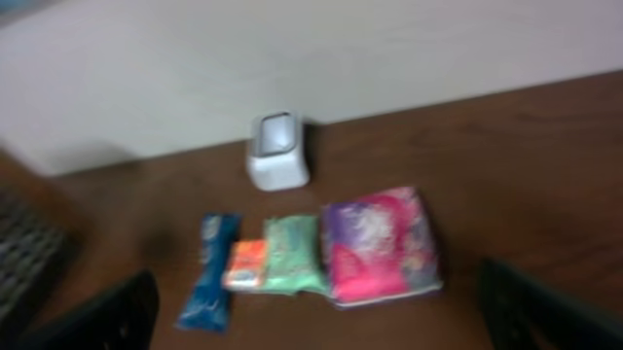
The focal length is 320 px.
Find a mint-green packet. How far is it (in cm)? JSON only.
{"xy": [295, 275], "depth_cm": 39.4}
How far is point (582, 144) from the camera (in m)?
0.430
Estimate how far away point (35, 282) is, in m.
0.543
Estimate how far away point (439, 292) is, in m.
0.358
